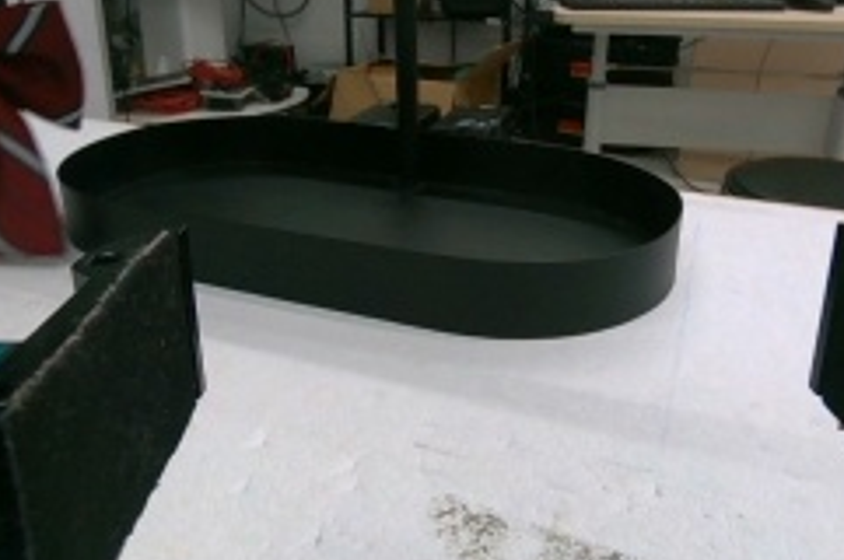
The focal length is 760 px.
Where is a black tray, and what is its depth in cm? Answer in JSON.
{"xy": [309, 243], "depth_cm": 28.5}
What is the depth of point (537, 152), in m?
0.403
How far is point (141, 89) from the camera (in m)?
2.627
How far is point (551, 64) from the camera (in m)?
2.799
